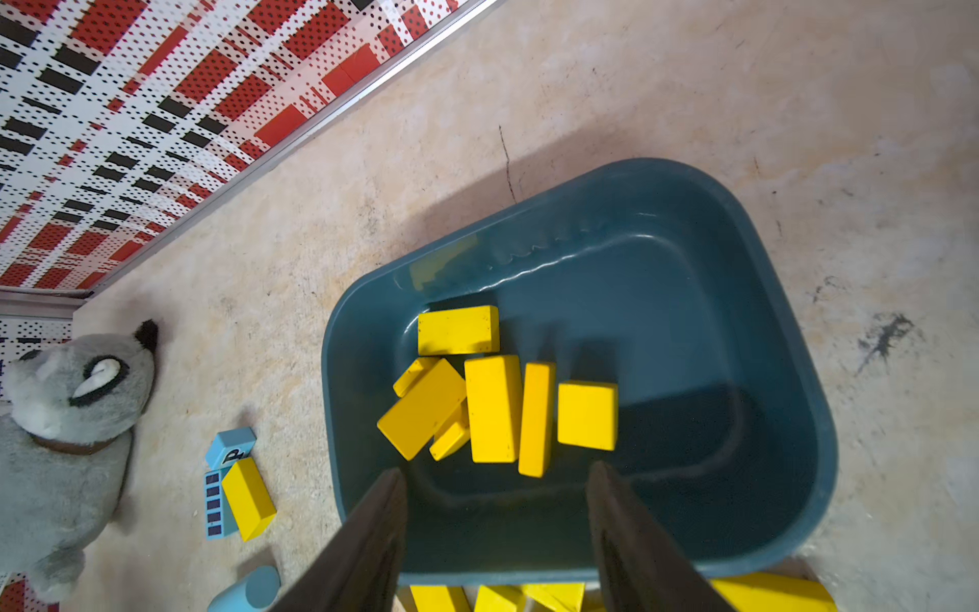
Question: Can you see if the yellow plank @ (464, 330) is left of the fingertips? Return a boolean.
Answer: true

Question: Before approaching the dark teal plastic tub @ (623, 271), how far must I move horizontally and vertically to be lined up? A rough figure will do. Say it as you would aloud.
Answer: eight centimetres to the right / one centimetre up

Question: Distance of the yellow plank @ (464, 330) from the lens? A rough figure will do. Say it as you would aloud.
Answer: twenty-four centimetres

